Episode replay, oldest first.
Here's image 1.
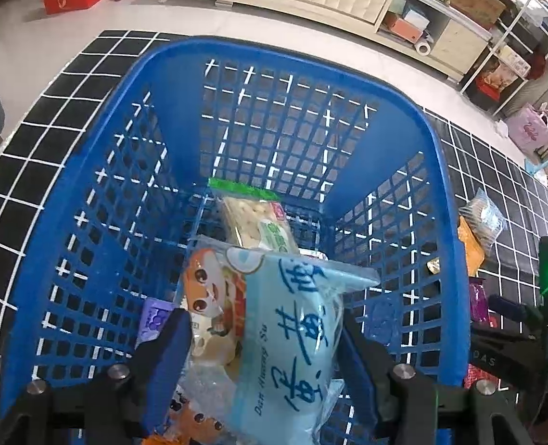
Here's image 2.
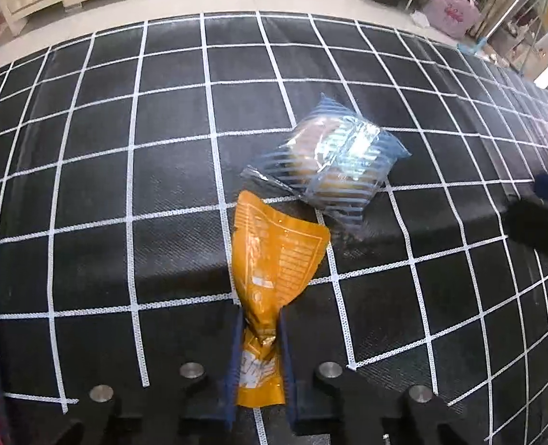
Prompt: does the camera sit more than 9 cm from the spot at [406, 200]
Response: yep

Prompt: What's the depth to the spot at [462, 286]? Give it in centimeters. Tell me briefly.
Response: 15.6 cm, roughly.

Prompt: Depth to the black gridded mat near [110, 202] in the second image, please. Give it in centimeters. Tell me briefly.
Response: Estimated at 14.4 cm.

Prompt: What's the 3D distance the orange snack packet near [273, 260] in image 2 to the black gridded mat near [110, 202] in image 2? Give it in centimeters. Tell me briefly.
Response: I'd say 9.6 cm.

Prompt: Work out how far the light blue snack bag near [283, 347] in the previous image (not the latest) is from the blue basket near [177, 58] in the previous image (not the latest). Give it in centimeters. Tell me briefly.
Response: Approximately 16.0 cm.

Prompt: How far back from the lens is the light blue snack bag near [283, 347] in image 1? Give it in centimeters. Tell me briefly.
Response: It's about 9.7 cm away.

